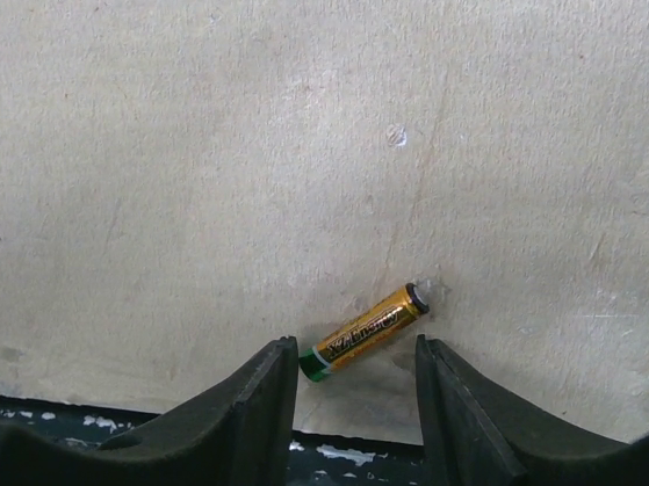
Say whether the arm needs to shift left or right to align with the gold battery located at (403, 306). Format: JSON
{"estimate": "right"}
